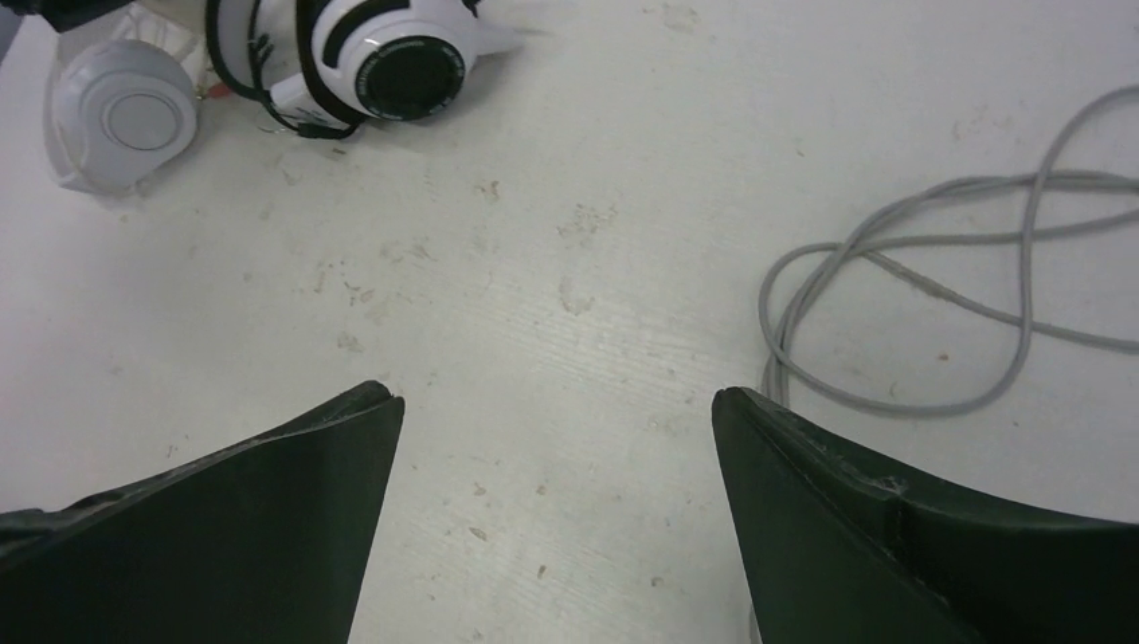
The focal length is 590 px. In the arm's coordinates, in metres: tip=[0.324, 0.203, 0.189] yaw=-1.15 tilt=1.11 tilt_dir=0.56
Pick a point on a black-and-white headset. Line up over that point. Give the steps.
Black-and-white headset: pixel (390, 52)
Going straight down, the gripper lands at: (646, 423)
Gap right in the image ~ -0.125 m
Gap up in the image ~ 0.198 m
Image right, in the arm's axes = (cos(yaw), sin(yaw)) = (cos(-1.15), sin(-1.15)) = (0.408, -0.913)
Image up, in the arm's axes = (-sin(yaw), cos(yaw)) = (0.913, 0.408)
Move = gap right * image right + gap up * image up = -0.125 * (0.408, -0.913) + 0.198 * (0.913, 0.408) = (0.130, 0.195) m
New position = tip + move = (0.324, 0.203) + (0.130, 0.195) = (0.454, 0.398) m
Distance to move = sqrt(0.130**2 + 0.195**2) = 0.234 m
Lined up already (within 0.02 m)? 0.234 >= 0.02, so no
